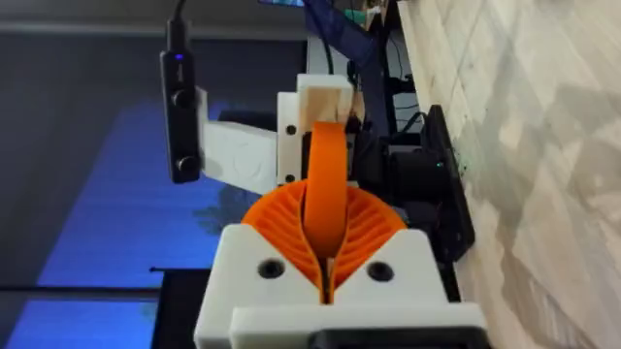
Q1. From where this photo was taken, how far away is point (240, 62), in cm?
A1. 274.1 cm

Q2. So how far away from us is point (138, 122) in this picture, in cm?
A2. 239.1 cm

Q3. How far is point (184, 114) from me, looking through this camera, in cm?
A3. 32.6 cm

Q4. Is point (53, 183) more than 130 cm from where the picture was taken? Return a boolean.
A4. true

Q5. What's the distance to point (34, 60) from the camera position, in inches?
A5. 101.0 in

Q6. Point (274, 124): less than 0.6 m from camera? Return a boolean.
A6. true

